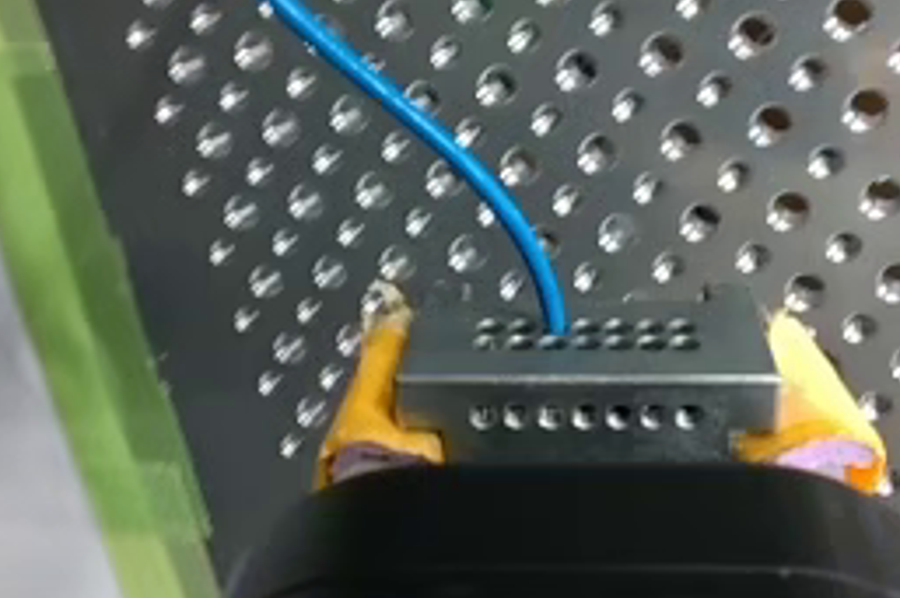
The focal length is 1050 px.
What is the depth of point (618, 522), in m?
0.08
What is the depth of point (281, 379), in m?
0.29
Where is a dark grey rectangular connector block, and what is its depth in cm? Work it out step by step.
Location: (639, 389)
Edge pixels: (400, 374), (775, 374)
Size in pixels = 775 - 400 = 375 px
Physical size ~ 3.9 cm
Distance = focal length * physical size / size in pixels = 1050 * 3.9 / 375 = 10.9 cm
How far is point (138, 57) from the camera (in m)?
0.27
